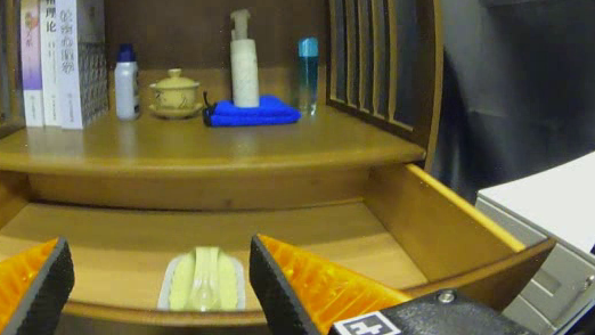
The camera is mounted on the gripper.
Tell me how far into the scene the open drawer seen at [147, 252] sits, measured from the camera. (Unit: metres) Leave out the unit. 0.387
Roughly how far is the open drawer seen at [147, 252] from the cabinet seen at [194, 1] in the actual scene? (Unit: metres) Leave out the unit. 0.509
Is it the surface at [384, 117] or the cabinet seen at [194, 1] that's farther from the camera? cabinet seen at [194, 1]
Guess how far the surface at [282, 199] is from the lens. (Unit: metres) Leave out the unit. 0.520
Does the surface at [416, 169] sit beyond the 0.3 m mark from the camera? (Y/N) Y
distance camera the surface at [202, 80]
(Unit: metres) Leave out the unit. 0.660
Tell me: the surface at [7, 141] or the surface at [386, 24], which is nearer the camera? surface at [7, 141]
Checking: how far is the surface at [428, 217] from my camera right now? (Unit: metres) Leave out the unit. 0.382
